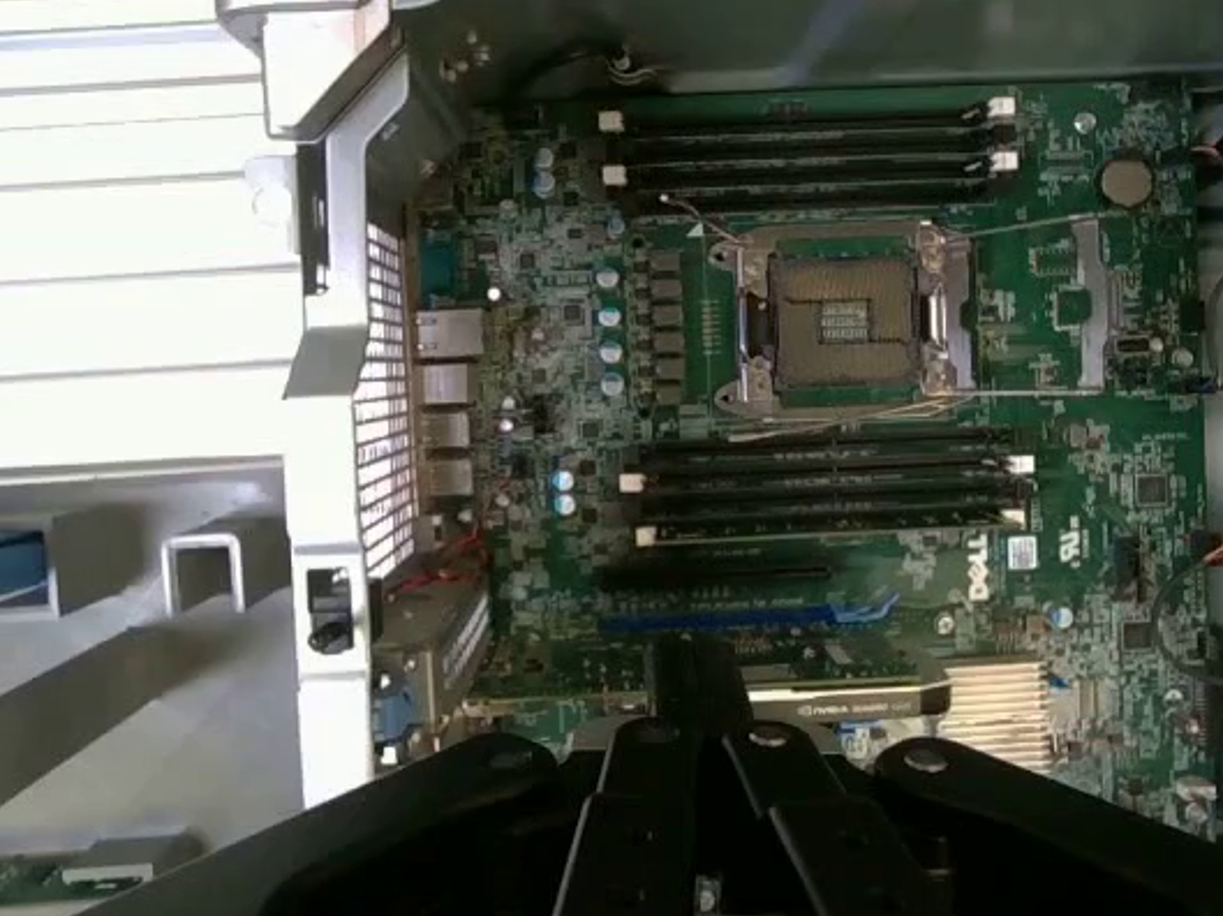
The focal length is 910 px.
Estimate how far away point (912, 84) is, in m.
0.35
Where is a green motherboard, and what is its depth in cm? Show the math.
Location: (838, 364)
Endpoints: (469, 474), (1204, 456)
Span in the image = √((1204 − 469)² + (474 − 456)²) = 735 px
True span ≈ 29.3 cm
Distance = focal length × true span ÷ span in the image = 910 × 29.3 ÷ 735 = 36.3 cm
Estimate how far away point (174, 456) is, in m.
0.38
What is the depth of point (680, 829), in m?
0.09
